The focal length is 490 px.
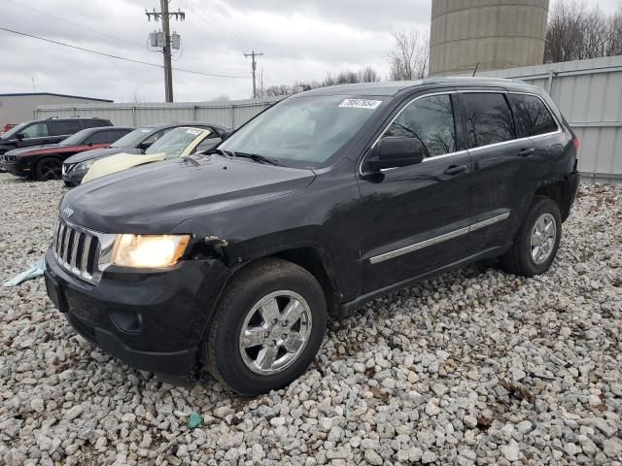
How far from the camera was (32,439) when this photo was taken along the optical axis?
8.52 feet

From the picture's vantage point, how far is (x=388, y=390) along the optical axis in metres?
2.96

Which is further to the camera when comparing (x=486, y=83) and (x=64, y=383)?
(x=486, y=83)

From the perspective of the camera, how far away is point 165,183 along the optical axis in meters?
2.90

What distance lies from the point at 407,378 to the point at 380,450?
0.68 metres

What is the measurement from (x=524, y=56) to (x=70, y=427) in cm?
2438

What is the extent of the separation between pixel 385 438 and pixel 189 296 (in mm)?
1265

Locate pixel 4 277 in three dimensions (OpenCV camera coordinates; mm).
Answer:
(-3154, 455, 5000)

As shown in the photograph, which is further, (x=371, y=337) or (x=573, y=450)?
(x=371, y=337)

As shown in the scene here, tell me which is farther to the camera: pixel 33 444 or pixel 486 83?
pixel 486 83

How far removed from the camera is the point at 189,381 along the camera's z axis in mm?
3020

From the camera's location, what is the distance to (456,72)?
884 inches

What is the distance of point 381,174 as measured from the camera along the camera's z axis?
3174 millimetres

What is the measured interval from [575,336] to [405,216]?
5.23 feet

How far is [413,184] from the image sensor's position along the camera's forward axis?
3332 mm

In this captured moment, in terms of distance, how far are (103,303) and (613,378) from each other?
3.04 meters

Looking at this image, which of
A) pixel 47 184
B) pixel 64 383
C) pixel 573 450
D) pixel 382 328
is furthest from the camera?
pixel 47 184

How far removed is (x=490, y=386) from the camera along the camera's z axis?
2.97 metres

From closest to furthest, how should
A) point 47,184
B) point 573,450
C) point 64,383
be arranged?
point 573,450
point 64,383
point 47,184

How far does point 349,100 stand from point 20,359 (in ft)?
9.70

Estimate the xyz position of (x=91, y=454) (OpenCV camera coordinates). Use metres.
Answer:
(-1.13, 1.15, 2.51)

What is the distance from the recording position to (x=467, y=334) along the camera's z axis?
3.60 meters

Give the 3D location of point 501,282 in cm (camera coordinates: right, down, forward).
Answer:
(179, 46, 455)
